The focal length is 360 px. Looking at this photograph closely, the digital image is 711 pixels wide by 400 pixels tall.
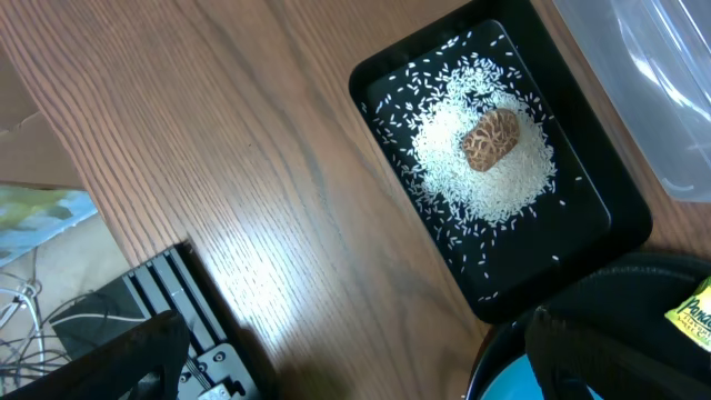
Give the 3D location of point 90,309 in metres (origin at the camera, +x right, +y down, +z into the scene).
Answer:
(-0.818, 0.333, 1.090)

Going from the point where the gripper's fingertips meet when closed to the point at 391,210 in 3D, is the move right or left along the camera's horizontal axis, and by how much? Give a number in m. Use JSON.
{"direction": "right", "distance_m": 0.035}

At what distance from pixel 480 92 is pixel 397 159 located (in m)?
0.108

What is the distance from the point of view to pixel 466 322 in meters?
0.364

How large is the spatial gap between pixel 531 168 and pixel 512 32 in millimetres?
138

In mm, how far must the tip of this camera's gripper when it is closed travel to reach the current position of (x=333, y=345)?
293

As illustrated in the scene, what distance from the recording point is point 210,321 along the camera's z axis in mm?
345

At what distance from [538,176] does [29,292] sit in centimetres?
147.5

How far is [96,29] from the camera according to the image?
0.371 m

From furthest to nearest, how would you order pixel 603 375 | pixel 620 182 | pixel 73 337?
pixel 73 337, pixel 620 182, pixel 603 375

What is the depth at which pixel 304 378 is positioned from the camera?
36.5cm

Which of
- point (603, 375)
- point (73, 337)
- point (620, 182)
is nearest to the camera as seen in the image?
point (603, 375)

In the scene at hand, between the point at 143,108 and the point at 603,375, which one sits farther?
the point at 143,108

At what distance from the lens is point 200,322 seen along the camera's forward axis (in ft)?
1.131

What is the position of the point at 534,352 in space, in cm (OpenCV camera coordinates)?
(4.6, 3.9, 9.2)

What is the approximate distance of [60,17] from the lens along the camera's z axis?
0.371 m

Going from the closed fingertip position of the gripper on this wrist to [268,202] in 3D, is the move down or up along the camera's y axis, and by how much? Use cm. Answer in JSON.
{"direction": "up", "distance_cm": 3.1}

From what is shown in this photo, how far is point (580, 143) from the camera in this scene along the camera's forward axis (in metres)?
0.358

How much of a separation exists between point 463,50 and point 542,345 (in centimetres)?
33.9

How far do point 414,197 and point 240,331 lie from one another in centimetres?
22.3

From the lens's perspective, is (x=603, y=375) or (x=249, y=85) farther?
(x=249, y=85)

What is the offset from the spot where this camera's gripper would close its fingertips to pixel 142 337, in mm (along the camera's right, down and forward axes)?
(-45, -4, -19)

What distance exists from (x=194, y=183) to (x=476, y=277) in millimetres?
301

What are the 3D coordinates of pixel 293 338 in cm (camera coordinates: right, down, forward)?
(-6.5, 14.0, 36.5)

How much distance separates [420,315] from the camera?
36.5 cm

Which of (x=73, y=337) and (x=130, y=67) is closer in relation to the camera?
(x=130, y=67)

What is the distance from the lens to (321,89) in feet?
1.205
